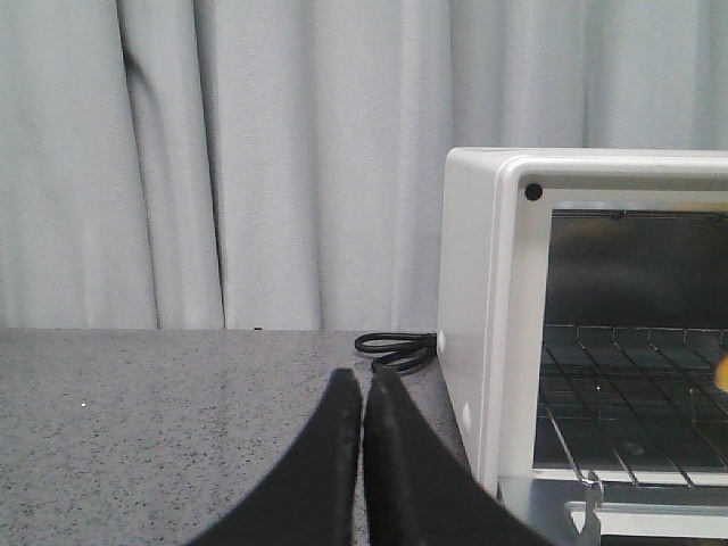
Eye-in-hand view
What distance is there between the spot at (87,399) and the spot at (164,96), in centimeters?
=> Approximately 30.0 cm
Roughly how much farther back than the spot at (451,342) is the spot at (164,96), in centimeters?
=> Approximately 16.8 cm
Could you work out the distance between the spot at (269,283) and the spot at (480,347), in centimeters?
=> Approximately 36.2 cm
Is it more than 110 cm from the camera to the spot at (269,283)?
=> No
Estimate the camera's range to the spot at (87,399). I need it in centimeters.
=> Approximately 45.7 cm
